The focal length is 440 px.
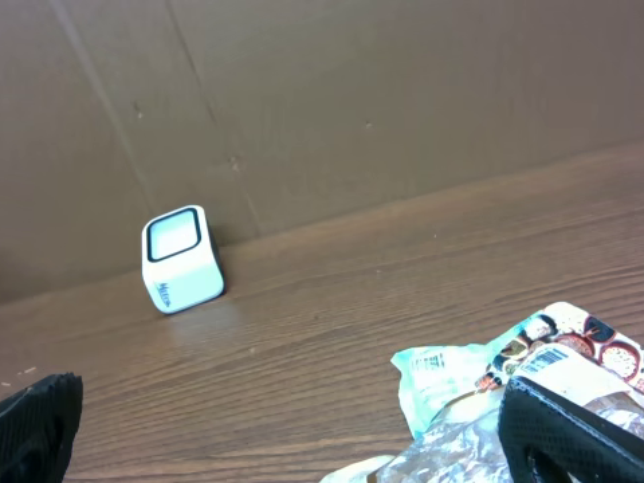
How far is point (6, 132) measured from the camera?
606mm

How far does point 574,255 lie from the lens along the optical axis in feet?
1.332

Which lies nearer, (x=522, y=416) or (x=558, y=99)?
(x=522, y=416)

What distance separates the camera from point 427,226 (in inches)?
21.05

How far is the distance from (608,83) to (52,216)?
0.798 meters

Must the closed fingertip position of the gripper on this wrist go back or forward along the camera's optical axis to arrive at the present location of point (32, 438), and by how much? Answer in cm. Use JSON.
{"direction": "back", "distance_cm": 2.0}

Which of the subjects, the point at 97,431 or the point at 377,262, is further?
the point at 377,262

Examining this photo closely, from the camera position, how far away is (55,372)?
19.15 inches

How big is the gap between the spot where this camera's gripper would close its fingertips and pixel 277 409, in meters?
0.270

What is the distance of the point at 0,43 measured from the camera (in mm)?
546

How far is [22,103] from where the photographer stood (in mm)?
585

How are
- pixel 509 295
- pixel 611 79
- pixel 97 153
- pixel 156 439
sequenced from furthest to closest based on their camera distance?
pixel 97 153, pixel 611 79, pixel 509 295, pixel 156 439

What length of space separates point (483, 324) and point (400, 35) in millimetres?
353

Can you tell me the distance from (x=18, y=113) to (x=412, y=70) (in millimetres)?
553

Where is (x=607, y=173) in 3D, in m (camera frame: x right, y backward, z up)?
(0.322, -0.516, 0.077)

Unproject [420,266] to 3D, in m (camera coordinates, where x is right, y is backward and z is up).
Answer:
(0.101, -0.463, -0.026)

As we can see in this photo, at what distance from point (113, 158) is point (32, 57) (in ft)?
0.543

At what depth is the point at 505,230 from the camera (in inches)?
18.81

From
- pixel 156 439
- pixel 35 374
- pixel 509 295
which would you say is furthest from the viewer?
pixel 35 374

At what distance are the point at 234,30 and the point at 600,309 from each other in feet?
1.584

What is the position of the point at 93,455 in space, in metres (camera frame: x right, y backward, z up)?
(-0.195, -0.354, -0.183)

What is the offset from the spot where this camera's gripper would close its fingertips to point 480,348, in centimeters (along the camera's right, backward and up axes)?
(11.5, -21.1, -3.8)

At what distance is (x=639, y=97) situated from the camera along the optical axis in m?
0.543

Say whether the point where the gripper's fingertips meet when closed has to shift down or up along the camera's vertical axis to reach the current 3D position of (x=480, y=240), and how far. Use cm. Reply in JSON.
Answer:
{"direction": "up", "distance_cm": 3.5}

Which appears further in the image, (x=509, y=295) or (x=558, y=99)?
(x=558, y=99)

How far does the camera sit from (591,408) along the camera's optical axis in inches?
8.35

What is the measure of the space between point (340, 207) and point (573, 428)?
56.7 cm
